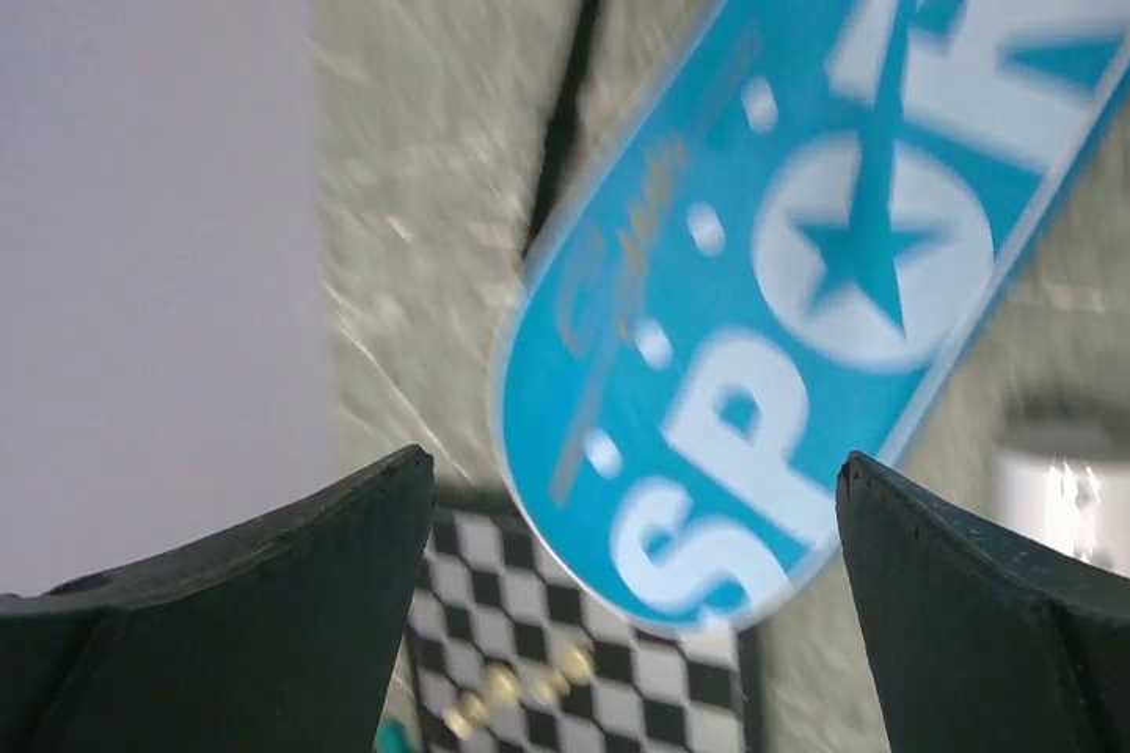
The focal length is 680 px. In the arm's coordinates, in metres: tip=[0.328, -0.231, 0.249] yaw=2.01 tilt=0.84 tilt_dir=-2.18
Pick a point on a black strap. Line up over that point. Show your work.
Black strap: at (565, 116)
Spot straight below the gripper: (847, 356)
Error right in the picture ≈ -0.191 m
Error up in the picture ≈ 0.126 m
Picture right, in the arm's axes = (cos(yaw), sin(yaw)) = (cos(2.01), sin(2.01)) = (-0.425, 0.905)
Picture up, in the arm's axes = (-sin(yaw), cos(yaw)) = (-0.905, -0.425)
Move = error right × picture right + error up × picture up = -0.191 × (-0.425, 0.905) + 0.126 × (-0.905, -0.425) = (-0.033, -0.226) m
Goal = tip + move = (0.328, -0.231) + (-0.033, -0.226) = (0.295, -0.457) m
Distance to move = √((-0.033)² + (-0.226)²) = 0.228 m
Lined up before moving (within 0.02 m)? 0.228 ≥ 0.02, so no
